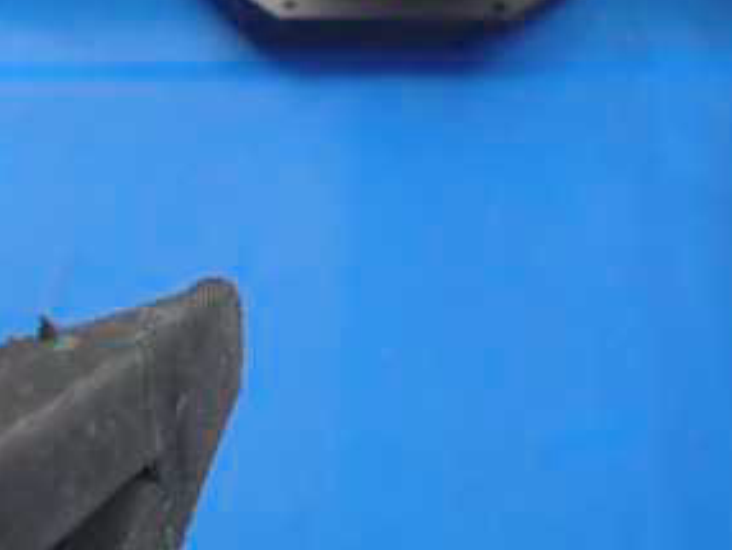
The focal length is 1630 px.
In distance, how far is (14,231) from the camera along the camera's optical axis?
557 mm

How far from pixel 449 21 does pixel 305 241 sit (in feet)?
0.35

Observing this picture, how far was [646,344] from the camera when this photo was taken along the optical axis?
51.8 centimetres

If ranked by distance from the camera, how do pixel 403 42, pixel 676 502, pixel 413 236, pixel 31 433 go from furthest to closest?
1. pixel 403 42
2. pixel 413 236
3. pixel 676 502
4. pixel 31 433

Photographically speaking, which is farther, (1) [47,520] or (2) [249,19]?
(2) [249,19]

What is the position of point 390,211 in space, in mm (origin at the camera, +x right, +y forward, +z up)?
(8, 560, 22)

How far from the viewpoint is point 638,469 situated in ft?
1.59

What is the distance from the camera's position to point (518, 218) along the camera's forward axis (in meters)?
0.56

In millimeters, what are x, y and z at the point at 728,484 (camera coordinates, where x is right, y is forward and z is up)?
(108, 481, -63)

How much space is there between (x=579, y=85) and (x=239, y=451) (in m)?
0.20

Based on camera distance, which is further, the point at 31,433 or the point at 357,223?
the point at 357,223

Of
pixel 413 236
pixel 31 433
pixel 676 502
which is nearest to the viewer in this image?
pixel 31 433

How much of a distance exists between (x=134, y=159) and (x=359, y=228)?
8.6 cm

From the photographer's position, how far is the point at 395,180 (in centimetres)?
57.0

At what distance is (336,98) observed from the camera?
59.8cm

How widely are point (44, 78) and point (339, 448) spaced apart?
0.20 m

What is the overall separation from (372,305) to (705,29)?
0.606ft

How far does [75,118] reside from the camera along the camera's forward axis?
59.3cm

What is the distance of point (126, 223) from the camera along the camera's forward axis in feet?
1.83

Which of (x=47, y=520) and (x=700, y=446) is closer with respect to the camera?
(x=47, y=520)

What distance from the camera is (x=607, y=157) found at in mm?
577

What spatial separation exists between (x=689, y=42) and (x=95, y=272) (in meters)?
0.24

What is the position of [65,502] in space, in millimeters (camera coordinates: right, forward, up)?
(-22, 124, -17)
